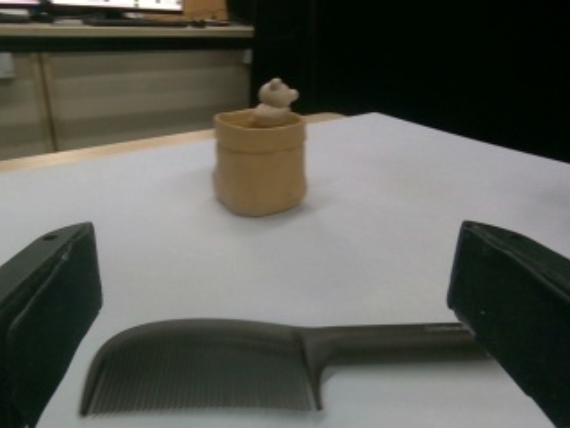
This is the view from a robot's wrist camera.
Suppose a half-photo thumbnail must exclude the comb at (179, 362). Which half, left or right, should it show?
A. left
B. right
B.

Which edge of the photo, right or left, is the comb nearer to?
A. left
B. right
A.

